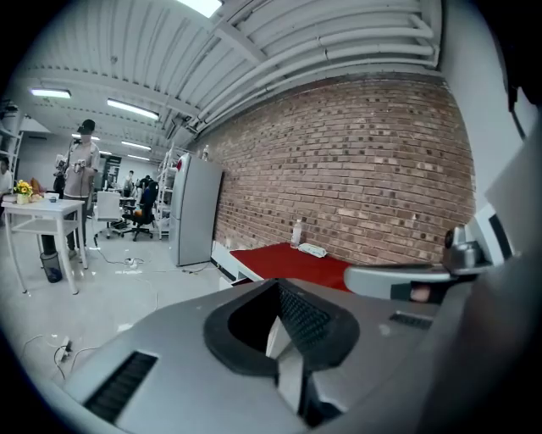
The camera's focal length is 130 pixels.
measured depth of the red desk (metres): 0.69
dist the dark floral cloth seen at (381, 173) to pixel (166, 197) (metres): No dark floral cloth visible.
